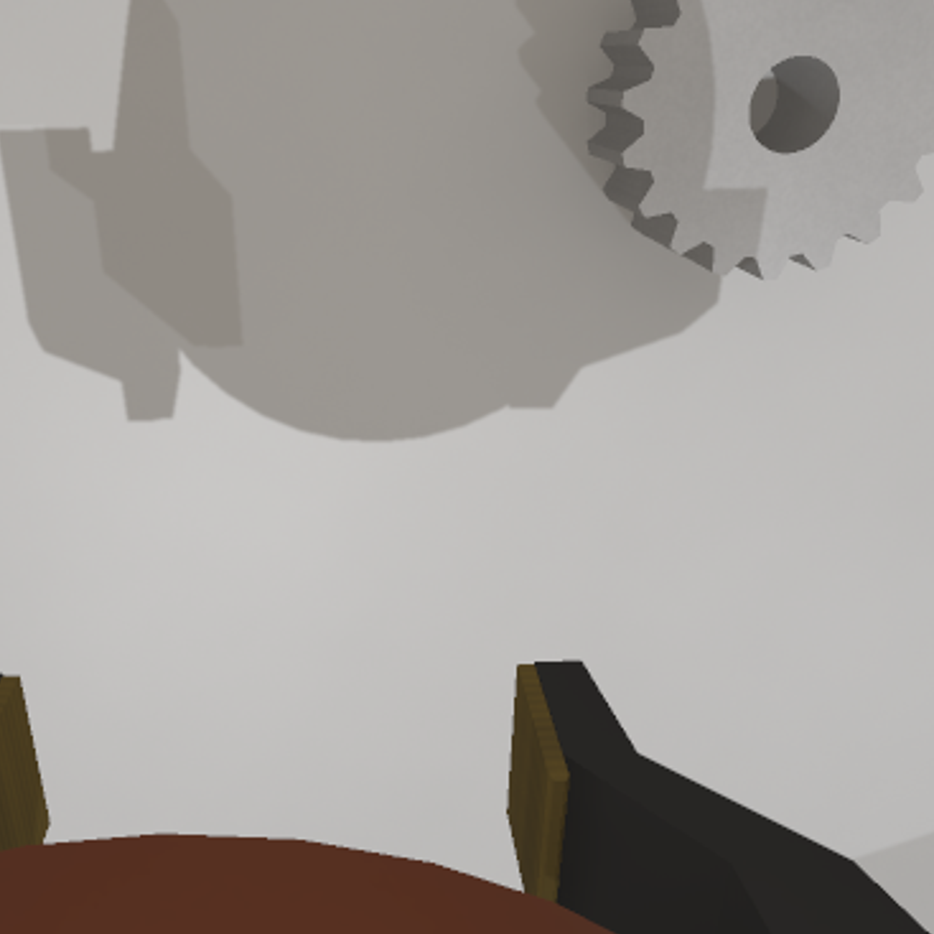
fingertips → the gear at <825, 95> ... 12 centimeters
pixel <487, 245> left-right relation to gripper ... right
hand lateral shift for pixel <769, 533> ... right 9 centimeters
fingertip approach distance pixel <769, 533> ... 7 centimeters
